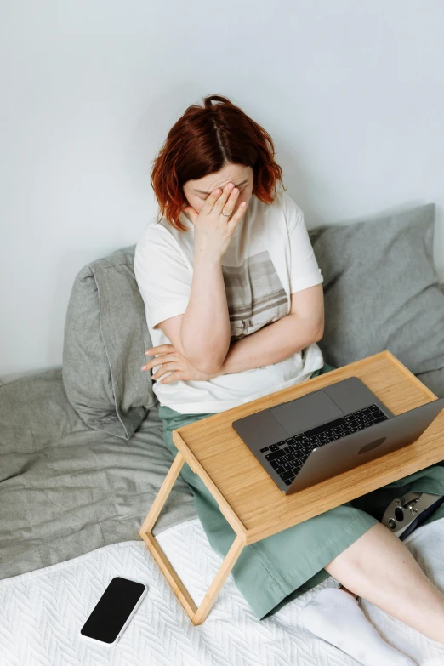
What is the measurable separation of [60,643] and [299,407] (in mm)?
675

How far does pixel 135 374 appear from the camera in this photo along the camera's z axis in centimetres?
176

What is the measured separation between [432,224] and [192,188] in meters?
0.99

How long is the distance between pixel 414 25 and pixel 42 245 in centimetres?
118

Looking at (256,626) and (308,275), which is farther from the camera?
(308,275)

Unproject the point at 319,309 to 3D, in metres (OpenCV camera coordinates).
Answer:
(0.24, -0.06, 1.64)

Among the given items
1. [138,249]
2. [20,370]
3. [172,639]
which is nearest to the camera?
[172,639]

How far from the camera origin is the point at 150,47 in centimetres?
155

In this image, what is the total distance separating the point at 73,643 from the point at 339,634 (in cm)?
52

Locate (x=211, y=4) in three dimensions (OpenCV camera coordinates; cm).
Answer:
(-2, -77, 157)

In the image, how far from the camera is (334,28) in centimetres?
174

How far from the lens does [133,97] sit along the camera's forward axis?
1.59 m

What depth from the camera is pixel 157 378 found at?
5.34ft

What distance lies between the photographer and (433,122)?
80.0 inches

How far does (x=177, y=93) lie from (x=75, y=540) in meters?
1.09

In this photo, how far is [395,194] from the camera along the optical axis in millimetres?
2119

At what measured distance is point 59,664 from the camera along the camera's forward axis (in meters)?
1.28

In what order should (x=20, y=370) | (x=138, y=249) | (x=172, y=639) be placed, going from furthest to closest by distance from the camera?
(x=20, y=370)
(x=138, y=249)
(x=172, y=639)

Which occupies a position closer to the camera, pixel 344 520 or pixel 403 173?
pixel 344 520

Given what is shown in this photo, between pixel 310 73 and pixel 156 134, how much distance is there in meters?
0.46

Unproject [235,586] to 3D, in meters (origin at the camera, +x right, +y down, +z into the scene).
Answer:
(0.03, 0.55, 1.44)

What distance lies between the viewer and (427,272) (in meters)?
2.03

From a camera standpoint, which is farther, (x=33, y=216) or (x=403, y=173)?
(x=403, y=173)
